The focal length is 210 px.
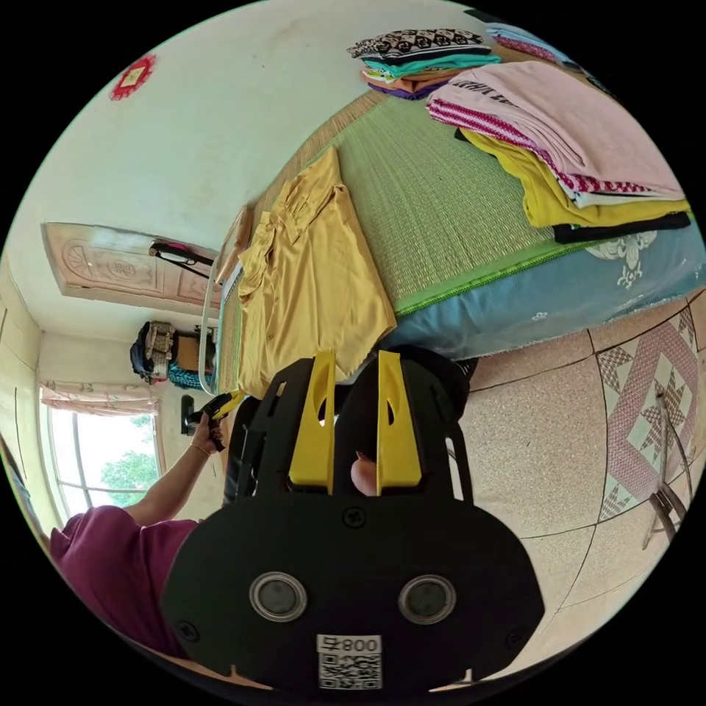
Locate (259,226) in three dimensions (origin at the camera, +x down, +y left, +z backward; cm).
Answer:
(-60.2, 45.0, -79.0)

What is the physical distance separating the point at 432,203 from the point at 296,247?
0.439 meters

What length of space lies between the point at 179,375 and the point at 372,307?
119.83 inches

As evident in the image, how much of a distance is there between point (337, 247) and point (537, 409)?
865 millimetres

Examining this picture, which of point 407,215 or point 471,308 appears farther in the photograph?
point 407,215

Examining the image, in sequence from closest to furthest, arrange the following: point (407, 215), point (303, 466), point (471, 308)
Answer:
point (303, 466) → point (471, 308) → point (407, 215)

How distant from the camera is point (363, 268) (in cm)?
34.2

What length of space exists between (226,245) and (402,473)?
168.7 centimetres

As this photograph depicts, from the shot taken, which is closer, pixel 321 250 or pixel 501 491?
pixel 321 250

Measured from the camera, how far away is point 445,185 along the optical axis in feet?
0.862

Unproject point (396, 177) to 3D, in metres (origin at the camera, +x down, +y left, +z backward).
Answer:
(-0.379, -0.084, -0.339)

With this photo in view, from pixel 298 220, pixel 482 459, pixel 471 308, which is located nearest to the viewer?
pixel 471 308

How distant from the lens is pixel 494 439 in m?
0.683

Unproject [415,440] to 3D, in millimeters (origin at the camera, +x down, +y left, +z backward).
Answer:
(31, -22, -71)

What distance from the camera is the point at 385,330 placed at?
30.5 cm

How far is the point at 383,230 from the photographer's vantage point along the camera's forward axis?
343 millimetres

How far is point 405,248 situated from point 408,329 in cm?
13.4

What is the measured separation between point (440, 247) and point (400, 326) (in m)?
0.135

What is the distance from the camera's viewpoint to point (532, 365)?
2.018 feet

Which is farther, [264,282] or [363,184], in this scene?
[264,282]

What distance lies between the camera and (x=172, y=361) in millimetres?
1997

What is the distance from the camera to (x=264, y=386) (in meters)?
0.596

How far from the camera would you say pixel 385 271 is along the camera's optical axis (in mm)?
326
